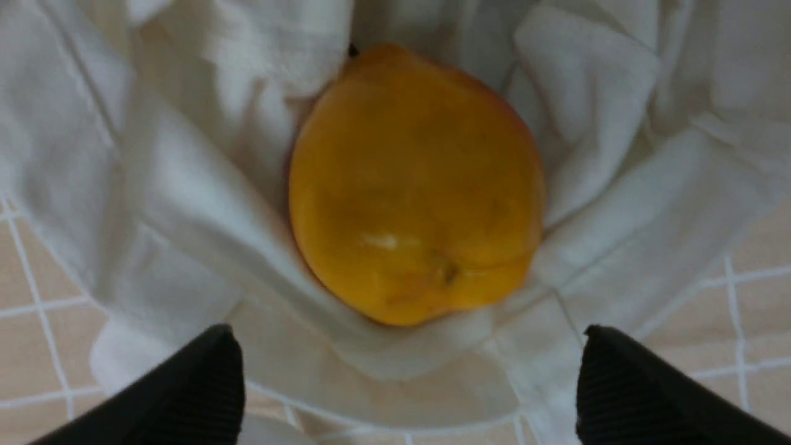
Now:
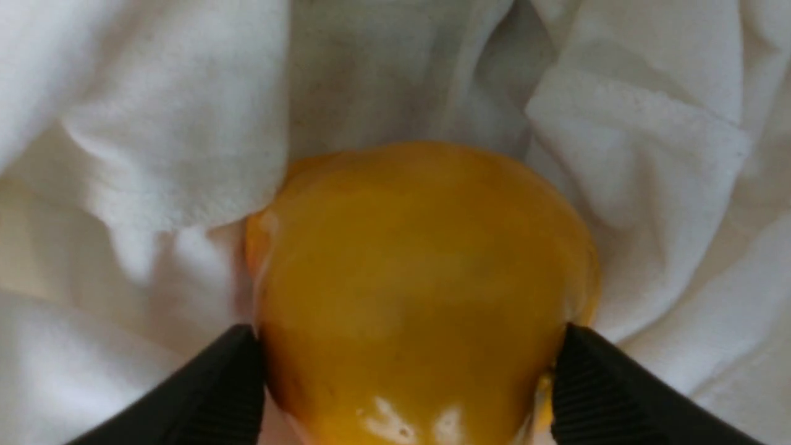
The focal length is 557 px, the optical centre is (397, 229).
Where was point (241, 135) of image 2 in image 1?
[321, 16]
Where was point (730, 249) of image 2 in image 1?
[644, 145]
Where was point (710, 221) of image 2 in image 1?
[631, 119]
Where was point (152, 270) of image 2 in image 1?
[243, 113]
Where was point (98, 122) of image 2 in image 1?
out of view
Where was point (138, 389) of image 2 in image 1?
[227, 181]
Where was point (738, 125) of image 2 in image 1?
[654, 52]
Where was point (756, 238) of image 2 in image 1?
[662, 138]
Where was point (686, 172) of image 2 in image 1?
[618, 84]
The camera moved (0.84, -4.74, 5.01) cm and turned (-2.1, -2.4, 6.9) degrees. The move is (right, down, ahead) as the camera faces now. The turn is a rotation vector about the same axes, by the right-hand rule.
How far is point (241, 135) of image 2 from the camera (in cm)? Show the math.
Match in image 1: (321, 16)
Lens distortion: small
Corrected for the turn = (321, 16) rotated by (2.1, 2.4, -6.9) degrees = (317, 3)
Shift in y = 3 - 135 = -132 px
Pixels from centre = 3 - 229 = -226 px
Depth = (focal length * move down - pixels from centre * move ahead) / shift = (557 * (-4.74) - (-226) * 5.01) / (-132) = (-2640.18 - (-1132.26)) / (-132) = -1507.92 / (-132) = 11.4 cm
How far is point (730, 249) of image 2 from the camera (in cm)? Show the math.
Match in image 1: (644, 145)
Lens distortion: small
Corrected for the turn = (644, 145) rotated by (2.1, 2.4, -6.9) degrees = (661, 91)
Shift in y = 91 - 249 = -158 px
Pixels from centre = 91 - 229 = -138 px
Depth = (focal length * move down - pixels from centre * move ahead) / shift = (557 * (-4.74) - (-138) * 5.01) / (-158) = (-2640.18 - (-691.38)) / (-158) = -1948.8 / (-158) = 12.3 cm
